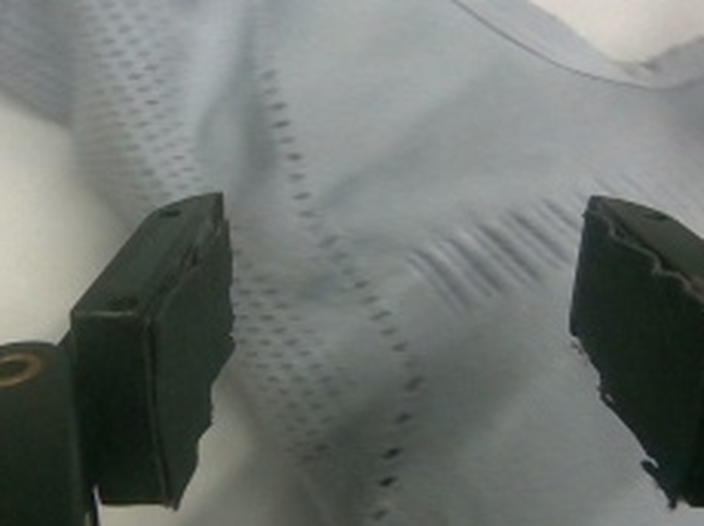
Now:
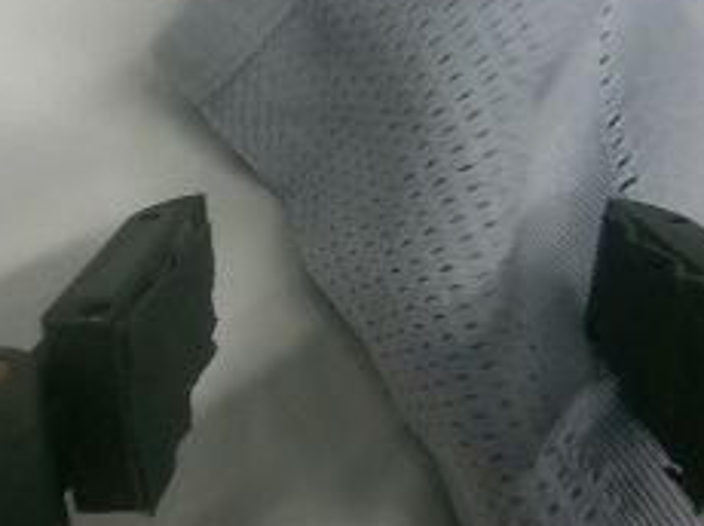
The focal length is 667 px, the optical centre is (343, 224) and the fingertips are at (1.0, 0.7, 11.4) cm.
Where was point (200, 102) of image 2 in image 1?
out of view
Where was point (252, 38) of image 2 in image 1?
out of view
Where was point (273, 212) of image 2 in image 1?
[69, 142]
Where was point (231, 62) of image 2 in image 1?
out of view
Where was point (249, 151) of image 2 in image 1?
[29, 93]
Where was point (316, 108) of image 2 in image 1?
[54, 45]
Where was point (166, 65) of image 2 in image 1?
out of view
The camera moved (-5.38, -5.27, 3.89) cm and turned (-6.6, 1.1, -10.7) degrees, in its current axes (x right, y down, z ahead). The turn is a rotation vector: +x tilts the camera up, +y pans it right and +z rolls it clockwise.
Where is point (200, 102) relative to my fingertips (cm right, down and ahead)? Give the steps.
Same point in image 1: out of view, so can't triangulate
Depth ≈ 12.5 cm
Right of the camera = (x - centre x) · depth / focal length = (200 - 343) · 12.5 / 667 = -2.7 cm
Down from the camera = (y - centre y) · depth / focal length = (102 - 224) · 12.5 / 667 = -2.3 cm
From the fingertips = (right, down, depth) - fingertips = (-2.7, -2.3, 12.5) - (1.0, 0.7, 11.4) = (-3.7, -3.0, 1.1) cm
Between the fingers? no
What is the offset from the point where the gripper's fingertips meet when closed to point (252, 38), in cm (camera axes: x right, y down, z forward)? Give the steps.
Same point in image 1: out of view, so can't triangulate
Depth ≈ 10.9 cm
Right of the camera = (x - centre x) · depth / focal length = (252 - 343) · 10.9 / 667 = -1.5 cm
Down from the camera = (y - centre y) · depth / focal length = (38 - 224) · 10.9 / 667 = -3.0 cm
From the fingertips = (right, down, depth) - fingertips = (-1.5, -3.0, 10.9) - (1.0, 0.7, 11.4) = (-2.5, -3.7, -0.5) cm
Between the fingers? no
